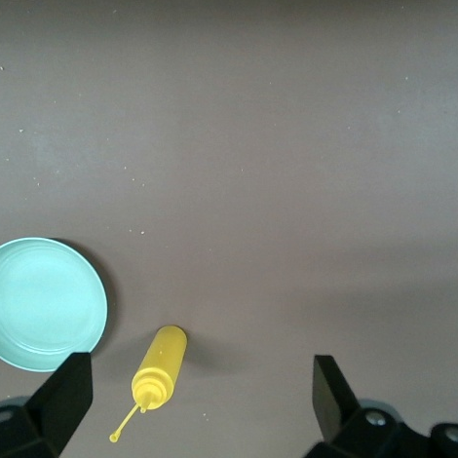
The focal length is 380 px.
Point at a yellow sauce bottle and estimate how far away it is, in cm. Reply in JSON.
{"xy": [154, 380], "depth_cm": 41.9}
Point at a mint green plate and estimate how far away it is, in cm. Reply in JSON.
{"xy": [37, 294], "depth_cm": 55.2}
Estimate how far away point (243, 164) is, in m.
0.531
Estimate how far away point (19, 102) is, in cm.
52.6
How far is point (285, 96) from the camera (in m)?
0.520
